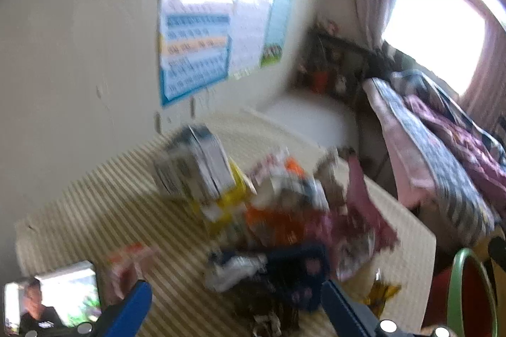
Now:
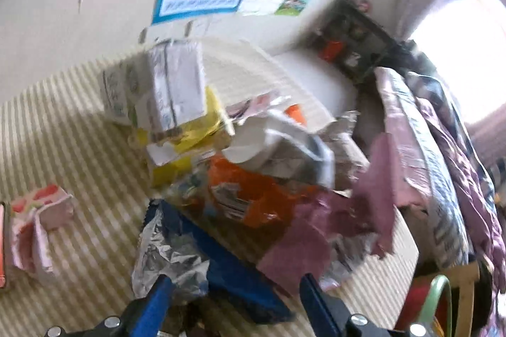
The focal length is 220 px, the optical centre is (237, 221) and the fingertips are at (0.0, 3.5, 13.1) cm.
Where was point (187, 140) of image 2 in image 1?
[227, 202]
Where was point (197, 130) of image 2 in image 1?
[232, 194]
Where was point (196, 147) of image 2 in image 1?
[234, 206]
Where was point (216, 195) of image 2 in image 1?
[254, 233]
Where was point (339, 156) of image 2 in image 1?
[331, 185]
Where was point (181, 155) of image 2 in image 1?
[225, 212]
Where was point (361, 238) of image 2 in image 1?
[364, 238]
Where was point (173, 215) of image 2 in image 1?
[229, 252]
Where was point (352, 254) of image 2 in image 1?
[359, 251]
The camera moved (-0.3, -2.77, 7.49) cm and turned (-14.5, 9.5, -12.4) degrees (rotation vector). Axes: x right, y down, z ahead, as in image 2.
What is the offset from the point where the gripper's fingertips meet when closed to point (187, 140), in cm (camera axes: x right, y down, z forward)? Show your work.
Same point in image 1: (227, 202)
Lens distortion: too large to triangulate
Estimated depth ≈ 14.3 cm
Right of the camera ≈ -3.5 cm
Down from the camera ≈ -5.6 cm
From the fingertips = (right, down, depth) - fingertips = (-3.5, -5.6, 14.3) - (0.0, 3.5, 13.1) = (-3.5, -9.1, 1.2) cm
Between the fingers? no
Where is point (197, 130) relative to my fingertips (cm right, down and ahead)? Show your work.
Same point in image 1: (232, 194)
Lens distortion: small
With the camera's turn undone = (232, 194) rotated by (14.5, -9.5, 12.4) degrees = (206, 129)
Disparity in x = 206 - 197 = 9 px, too small to triangulate
Estimated depth ≈ 14.6 cm
Right of the camera ≈ -2.8 cm
Down from the camera ≈ -6.5 cm
From the fingertips = (right, down, depth) - fingertips = (-2.8, -6.5, 14.6) - (0.0, 3.5, 13.1) = (-2.8, -10.0, 1.5) cm
Between the fingers? no
